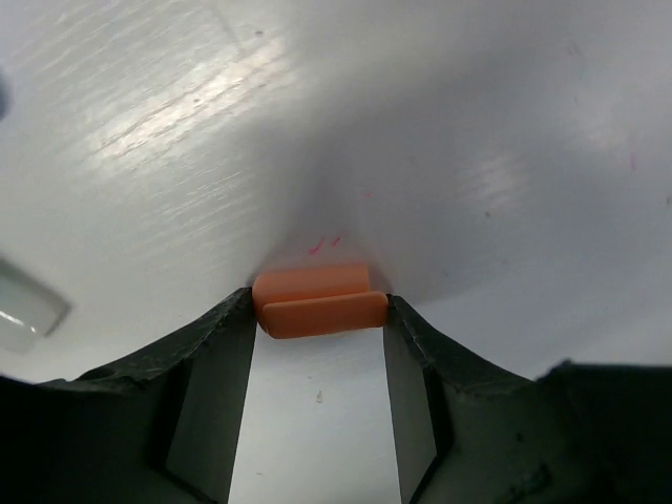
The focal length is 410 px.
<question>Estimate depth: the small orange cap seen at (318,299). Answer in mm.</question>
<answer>That's 131 mm.</answer>
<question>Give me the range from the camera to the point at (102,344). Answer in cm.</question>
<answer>16.0 cm or so.</answer>
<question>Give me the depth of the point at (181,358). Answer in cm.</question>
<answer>Approximately 8.2 cm.</answer>
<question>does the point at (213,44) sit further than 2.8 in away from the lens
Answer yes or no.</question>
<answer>yes</answer>
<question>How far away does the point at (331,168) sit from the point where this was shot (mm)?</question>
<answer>Approximately 130 mm.</answer>
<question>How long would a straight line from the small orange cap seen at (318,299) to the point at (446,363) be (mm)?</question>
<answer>Around 56 mm.</answer>
